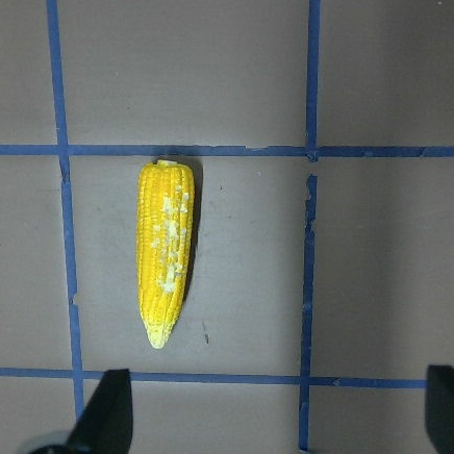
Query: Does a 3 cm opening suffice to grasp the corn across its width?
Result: no
